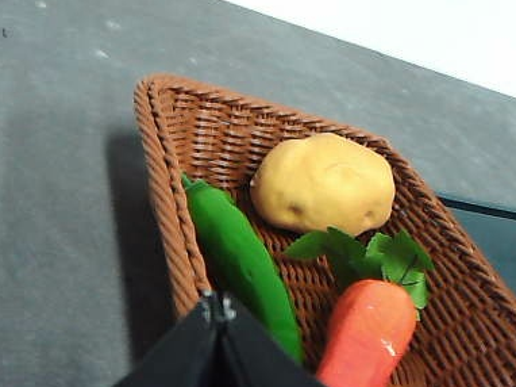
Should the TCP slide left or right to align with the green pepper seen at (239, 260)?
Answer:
Right.
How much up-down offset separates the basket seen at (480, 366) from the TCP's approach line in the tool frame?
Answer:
120 mm down.
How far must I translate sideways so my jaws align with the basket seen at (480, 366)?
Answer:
132 mm right.
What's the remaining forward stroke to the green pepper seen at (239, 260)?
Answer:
149 mm.
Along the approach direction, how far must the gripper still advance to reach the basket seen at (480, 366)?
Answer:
145 mm.
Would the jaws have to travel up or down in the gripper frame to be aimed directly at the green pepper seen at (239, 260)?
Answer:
Down.
